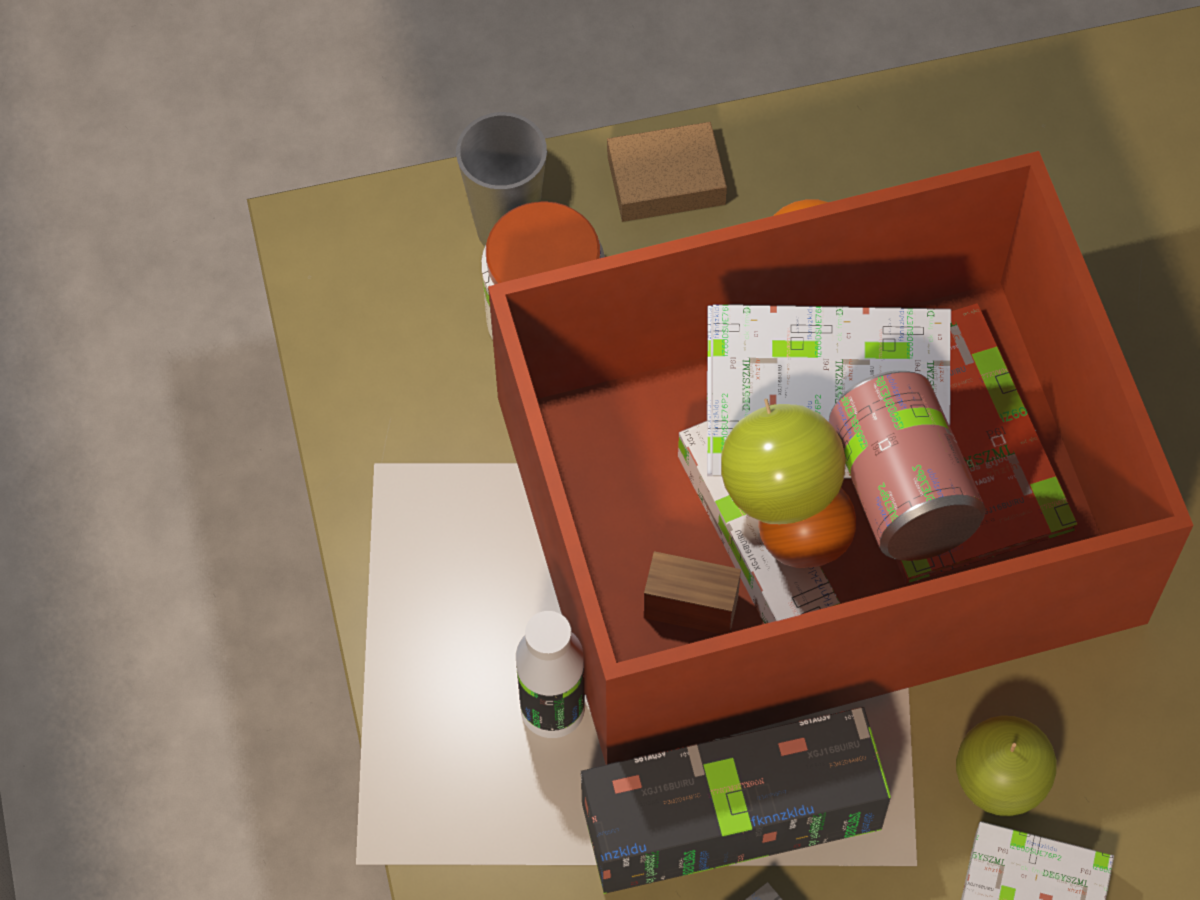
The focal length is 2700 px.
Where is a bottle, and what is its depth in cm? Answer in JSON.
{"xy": [550, 676], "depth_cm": 179.1}
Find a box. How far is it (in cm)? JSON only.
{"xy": [734, 799], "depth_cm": 179.3}
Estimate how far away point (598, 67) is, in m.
2.880
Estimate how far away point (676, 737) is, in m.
1.860
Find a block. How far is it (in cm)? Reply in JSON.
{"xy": [691, 593], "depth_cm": 188.1}
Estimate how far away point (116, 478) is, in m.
2.671
